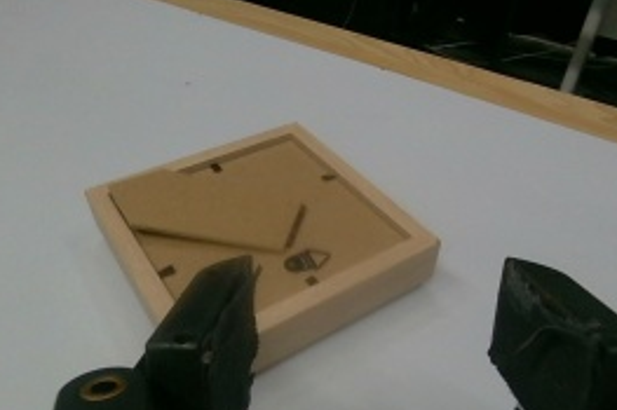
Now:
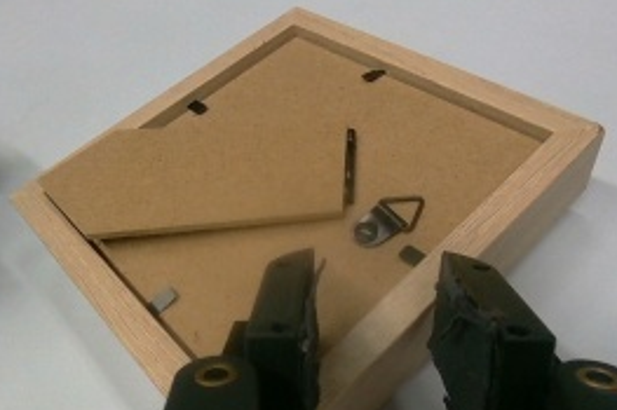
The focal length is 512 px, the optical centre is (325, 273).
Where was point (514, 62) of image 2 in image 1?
hidden
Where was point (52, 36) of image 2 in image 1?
out of view
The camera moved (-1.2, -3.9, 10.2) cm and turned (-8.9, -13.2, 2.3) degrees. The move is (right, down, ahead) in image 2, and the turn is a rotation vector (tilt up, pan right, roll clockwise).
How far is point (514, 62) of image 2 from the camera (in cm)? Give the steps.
Match in image 1: hidden, so can't triangulate
Depth by eye ≈ 19.6 cm
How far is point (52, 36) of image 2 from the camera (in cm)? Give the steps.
Match in image 1: out of view, so can't triangulate
Depth by eye ≈ 27.9 cm
